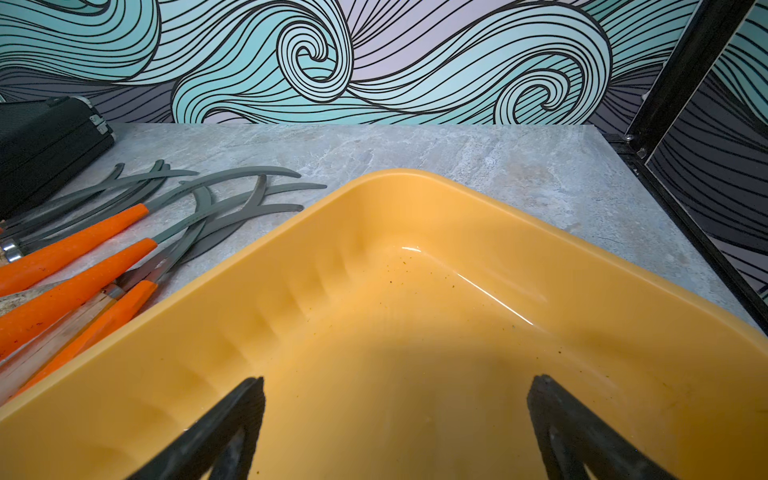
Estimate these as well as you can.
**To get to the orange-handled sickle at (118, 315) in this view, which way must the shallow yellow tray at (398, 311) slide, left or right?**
left

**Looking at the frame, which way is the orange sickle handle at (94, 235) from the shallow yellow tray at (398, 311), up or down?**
up

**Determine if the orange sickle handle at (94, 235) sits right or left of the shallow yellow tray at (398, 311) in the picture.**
left

